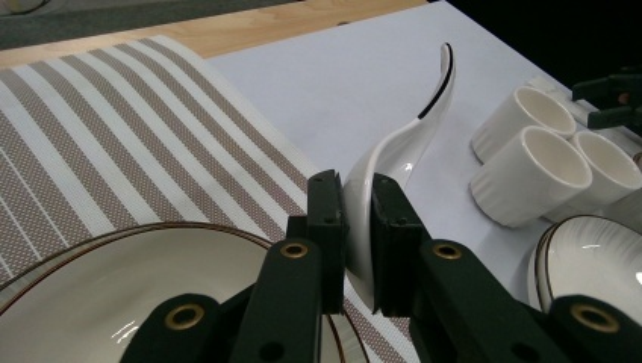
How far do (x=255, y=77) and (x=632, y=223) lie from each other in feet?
1.182

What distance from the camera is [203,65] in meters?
0.295

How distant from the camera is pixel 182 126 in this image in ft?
0.816

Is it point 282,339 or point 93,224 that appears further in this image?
point 93,224

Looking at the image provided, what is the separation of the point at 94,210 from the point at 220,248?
0.108 m

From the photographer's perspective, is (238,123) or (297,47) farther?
(297,47)

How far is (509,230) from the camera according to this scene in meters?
0.290

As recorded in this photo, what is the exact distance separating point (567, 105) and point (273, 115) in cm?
44.0

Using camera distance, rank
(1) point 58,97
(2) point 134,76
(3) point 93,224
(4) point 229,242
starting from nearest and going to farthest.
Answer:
(4) point 229,242
(3) point 93,224
(1) point 58,97
(2) point 134,76

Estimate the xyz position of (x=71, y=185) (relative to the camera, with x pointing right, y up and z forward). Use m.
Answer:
(-0.151, -0.002, 0.197)

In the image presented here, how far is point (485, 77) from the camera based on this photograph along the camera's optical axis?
17.66 inches

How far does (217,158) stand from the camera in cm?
24.1

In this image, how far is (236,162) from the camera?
24.4cm

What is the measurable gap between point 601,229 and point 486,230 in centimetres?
9.3

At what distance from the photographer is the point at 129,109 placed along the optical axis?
24.3cm

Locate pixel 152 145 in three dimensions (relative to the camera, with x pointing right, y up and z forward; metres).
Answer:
(-0.119, 0.025, 0.231)

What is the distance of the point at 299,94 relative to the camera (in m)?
0.311
